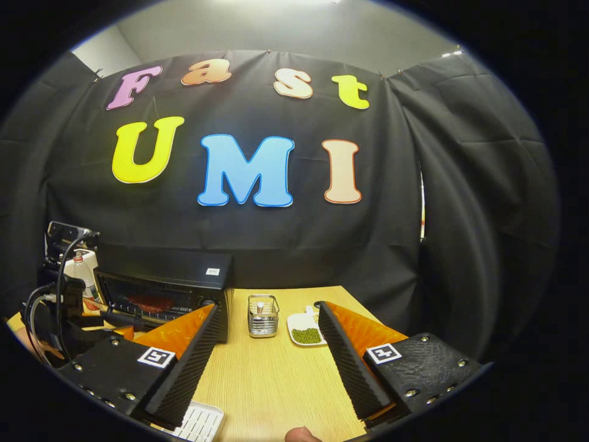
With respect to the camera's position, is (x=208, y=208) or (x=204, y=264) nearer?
(x=204, y=264)

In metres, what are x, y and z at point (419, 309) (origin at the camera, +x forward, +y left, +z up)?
(0.713, -0.627, -0.466)

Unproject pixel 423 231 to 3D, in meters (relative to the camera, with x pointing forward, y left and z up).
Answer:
(0.773, -0.603, -0.048)

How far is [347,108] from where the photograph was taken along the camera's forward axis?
0.743 meters

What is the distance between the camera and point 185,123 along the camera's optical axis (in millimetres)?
582

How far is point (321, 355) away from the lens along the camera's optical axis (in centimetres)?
34.1

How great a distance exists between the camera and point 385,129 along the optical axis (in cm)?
77.8

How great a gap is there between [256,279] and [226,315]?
0.320 m

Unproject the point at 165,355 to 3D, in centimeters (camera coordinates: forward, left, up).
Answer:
(5.3, 5.5, -6.9)

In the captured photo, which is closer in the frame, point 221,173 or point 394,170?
point 221,173

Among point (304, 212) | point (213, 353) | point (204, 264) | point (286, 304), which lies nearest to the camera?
point (213, 353)

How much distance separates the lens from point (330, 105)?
72.3 cm

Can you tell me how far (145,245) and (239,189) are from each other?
1.435 ft

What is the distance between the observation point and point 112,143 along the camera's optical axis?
497 mm

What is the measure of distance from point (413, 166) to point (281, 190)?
2.139 feet

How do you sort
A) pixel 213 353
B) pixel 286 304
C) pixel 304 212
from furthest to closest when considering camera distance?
pixel 304 212 > pixel 286 304 > pixel 213 353

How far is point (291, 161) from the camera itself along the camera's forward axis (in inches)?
27.16

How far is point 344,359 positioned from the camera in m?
0.079

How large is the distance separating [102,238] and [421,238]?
4.609 ft

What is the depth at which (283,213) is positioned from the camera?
69.3cm

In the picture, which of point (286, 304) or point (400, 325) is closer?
point (286, 304)

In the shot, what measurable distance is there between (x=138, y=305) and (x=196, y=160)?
1.843 ft

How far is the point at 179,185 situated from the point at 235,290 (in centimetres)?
48.3
